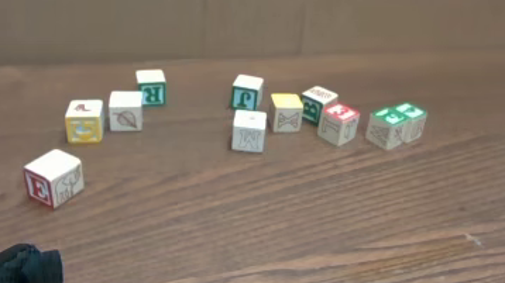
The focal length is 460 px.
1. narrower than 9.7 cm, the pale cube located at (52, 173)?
yes
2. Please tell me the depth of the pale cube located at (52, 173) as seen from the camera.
It's 33.8 cm away.
